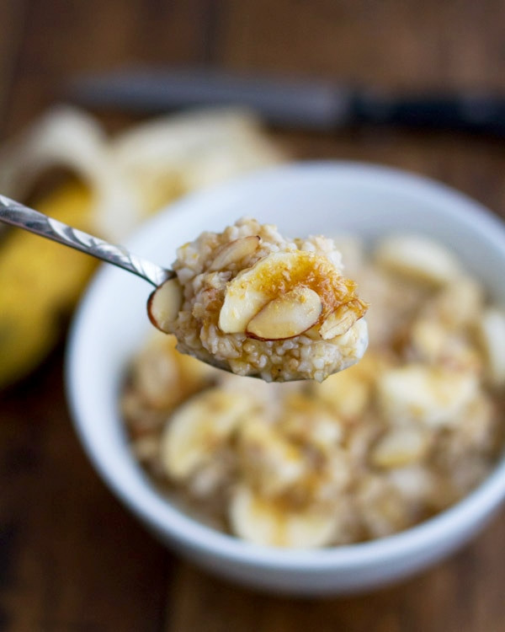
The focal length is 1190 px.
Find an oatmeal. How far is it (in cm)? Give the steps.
Position in the image: (263, 304)
Edges: (164, 284), (366, 328)
Span in pixels = sqrt((366 - 164)^2 + (328 - 284)^2) = 207 px
True span ≈ 4.8 cm
Distance from the camera = focal length * true span / span in pixels = 1190 * 4.8 / 207 = 27.6 cm
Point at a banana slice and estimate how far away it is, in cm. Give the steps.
Position in the image: (281, 284)
Edges: (224, 301), (338, 270)
Span in pixels = sqrt((338 - 224)^2 + (301 - 270)^2) = 118 px
True span ≈ 2.7 cm
Distance from the camera = focal length * true span / span in pixels = 1190 * 2.7 / 118 = 27.2 cm
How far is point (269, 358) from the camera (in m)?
0.278
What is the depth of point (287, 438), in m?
0.355
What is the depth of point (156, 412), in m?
0.372
